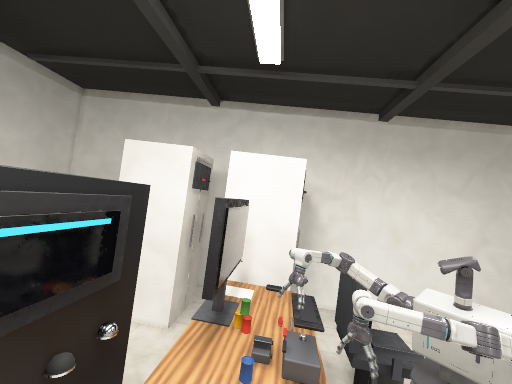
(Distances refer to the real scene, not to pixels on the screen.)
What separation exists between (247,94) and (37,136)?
3360 millimetres

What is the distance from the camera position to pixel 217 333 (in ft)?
4.935

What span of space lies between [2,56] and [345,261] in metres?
4.842

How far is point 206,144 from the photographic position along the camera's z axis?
423.7cm

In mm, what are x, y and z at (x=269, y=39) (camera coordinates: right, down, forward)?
(123, -1391, 2237)

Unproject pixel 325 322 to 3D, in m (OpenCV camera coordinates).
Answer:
(0.978, 1.836, 3.449)

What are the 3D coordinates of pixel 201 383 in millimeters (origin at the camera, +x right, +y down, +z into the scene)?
(-244, 857, 1097)

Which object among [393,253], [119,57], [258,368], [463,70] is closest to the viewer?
[258,368]

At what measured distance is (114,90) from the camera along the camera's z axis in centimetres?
444.1

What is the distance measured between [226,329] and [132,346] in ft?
4.845

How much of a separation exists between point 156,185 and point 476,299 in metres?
4.838

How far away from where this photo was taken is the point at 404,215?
383.1cm

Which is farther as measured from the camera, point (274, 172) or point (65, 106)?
point (65, 106)

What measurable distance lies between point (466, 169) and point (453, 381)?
370.9 centimetres

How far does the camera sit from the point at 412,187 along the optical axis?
12.581 ft

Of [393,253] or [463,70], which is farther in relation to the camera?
[393,253]

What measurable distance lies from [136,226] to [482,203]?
4.738m

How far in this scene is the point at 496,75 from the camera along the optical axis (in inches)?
100.48

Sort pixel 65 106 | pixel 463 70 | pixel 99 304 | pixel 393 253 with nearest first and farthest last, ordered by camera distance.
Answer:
1. pixel 99 304
2. pixel 463 70
3. pixel 393 253
4. pixel 65 106

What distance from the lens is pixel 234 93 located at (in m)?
3.876

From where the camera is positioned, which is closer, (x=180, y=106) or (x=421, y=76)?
(x=421, y=76)

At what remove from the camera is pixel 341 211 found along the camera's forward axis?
394.0 centimetres

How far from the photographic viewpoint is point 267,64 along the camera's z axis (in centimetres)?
291.9
